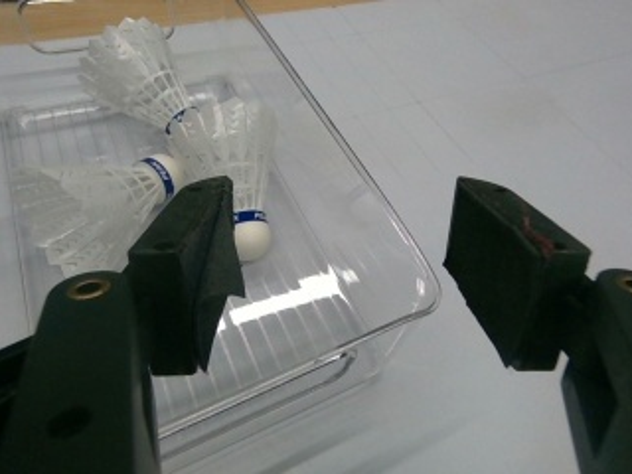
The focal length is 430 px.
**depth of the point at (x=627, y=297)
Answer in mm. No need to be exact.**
roughly 70 mm

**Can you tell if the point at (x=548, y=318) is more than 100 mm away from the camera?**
no

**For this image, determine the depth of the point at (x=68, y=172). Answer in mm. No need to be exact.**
roughly 186 mm

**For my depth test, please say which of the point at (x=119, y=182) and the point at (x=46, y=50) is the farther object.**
the point at (x=46, y=50)

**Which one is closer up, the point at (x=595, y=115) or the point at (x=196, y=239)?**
the point at (x=196, y=239)

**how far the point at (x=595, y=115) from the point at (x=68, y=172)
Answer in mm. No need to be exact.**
roughly 407 mm

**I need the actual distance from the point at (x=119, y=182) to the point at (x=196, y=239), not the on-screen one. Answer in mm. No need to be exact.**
roughly 143 mm

